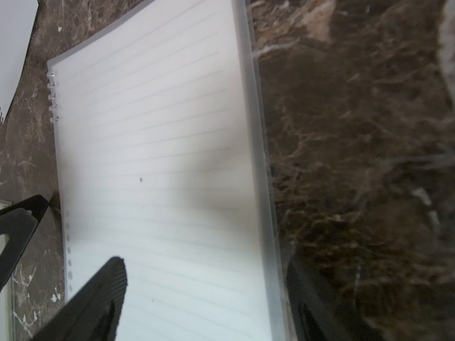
Locate the top page and estimate the distance from the camera (inches).
<157, 128>, 5.7 in
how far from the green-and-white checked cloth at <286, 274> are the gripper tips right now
There isn't a green-and-white checked cloth in this view.
